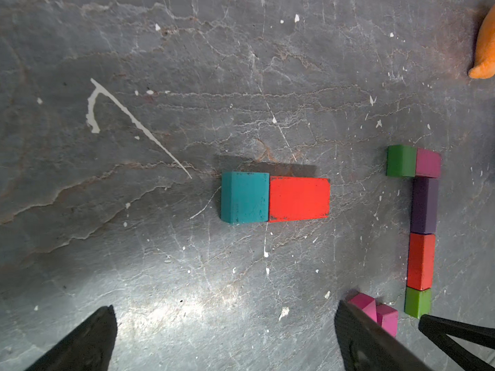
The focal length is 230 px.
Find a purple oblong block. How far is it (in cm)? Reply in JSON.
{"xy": [424, 186], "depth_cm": 26.5}
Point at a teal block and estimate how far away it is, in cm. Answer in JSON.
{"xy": [244, 196], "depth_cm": 14.4}
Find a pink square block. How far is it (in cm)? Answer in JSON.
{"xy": [429, 159], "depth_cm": 26.1}
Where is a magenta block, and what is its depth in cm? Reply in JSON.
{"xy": [367, 301], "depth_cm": 21.9}
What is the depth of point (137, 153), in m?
0.13
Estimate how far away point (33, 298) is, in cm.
10.9
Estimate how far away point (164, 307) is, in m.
0.14
